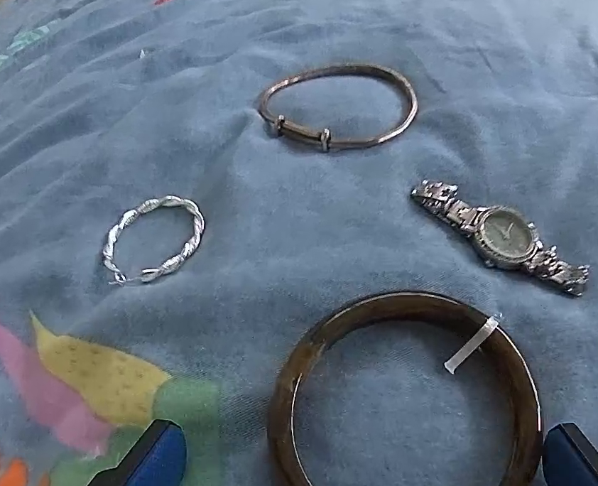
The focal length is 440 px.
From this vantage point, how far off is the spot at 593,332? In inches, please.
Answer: Maybe 4.5 inches.
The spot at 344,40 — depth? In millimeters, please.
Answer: Close to 226 millimeters.
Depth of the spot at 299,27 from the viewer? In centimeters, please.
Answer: It's 24.2 centimeters away.
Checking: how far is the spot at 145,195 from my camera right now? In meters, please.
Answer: Its depth is about 0.165 meters.
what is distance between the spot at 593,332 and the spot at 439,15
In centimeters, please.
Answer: I'd say 21.8 centimeters.
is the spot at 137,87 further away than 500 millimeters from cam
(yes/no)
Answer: No
